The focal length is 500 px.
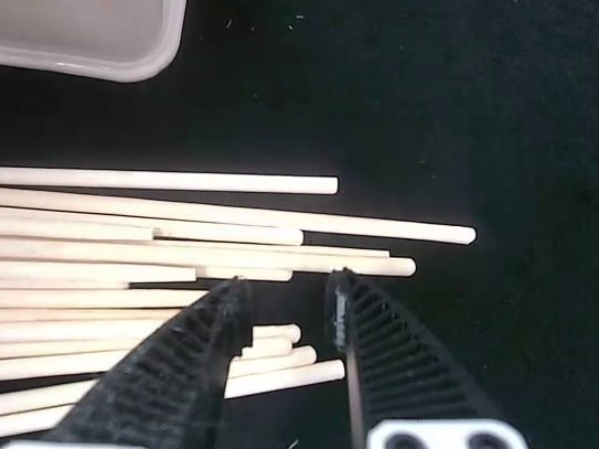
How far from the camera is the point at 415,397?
0.091 m

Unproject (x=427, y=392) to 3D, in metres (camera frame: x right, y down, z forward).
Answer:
(0.023, 0.030, 0.093)

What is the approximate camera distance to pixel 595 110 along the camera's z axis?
18.7 centimetres

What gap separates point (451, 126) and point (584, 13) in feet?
0.244

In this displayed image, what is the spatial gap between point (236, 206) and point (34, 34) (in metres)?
0.083

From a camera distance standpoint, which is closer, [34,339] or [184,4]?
[34,339]

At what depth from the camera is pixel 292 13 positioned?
18.1 centimetres

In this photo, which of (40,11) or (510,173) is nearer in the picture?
(40,11)

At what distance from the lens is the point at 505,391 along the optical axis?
16.3 centimetres

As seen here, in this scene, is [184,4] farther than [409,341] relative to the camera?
Yes

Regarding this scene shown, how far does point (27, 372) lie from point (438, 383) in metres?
0.119

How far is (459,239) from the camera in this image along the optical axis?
169 mm

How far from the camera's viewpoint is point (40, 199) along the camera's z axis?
15.5 centimetres

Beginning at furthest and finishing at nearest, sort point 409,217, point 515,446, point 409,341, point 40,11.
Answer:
point 409,217, point 40,11, point 409,341, point 515,446

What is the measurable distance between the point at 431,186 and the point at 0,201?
0.458 ft

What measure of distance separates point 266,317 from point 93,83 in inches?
3.84

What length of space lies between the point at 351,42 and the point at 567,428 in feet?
0.486

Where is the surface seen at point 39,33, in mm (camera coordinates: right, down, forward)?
(-81, -59, 154)

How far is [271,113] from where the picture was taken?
173 mm

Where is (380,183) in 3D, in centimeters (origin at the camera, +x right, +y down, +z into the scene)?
(2.8, -1.4, 17.2)

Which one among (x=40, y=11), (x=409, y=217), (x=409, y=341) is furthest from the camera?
(x=409, y=217)

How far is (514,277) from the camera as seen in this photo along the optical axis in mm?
171

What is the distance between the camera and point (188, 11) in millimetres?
176
